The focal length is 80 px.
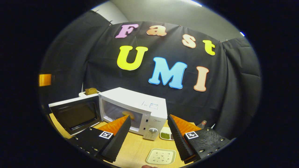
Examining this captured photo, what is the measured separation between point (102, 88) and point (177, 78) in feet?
2.740

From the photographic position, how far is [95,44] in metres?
0.672

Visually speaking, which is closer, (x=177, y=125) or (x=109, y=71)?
(x=177, y=125)

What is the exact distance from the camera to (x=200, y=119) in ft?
2.193

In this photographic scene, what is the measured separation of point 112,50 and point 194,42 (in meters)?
0.966

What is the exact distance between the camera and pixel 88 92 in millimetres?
429

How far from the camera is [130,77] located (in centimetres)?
71.2

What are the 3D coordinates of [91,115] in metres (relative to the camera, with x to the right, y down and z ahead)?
(-0.358, 0.206, 0.320)

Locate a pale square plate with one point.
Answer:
(161, 156)

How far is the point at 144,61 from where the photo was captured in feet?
2.257

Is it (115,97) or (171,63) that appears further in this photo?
(171,63)

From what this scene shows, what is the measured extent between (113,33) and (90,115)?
104.5 centimetres

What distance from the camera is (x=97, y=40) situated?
0.666 m

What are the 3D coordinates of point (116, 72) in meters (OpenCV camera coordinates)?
(-0.356, -0.153, 0.716)

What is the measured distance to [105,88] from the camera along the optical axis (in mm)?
749

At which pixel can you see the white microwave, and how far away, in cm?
[137,103], 39.6 cm

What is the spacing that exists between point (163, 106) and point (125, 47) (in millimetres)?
745

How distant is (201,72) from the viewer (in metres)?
0.644

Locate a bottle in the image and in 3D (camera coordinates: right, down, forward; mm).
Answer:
(202, 123), at (319, 262, 305)
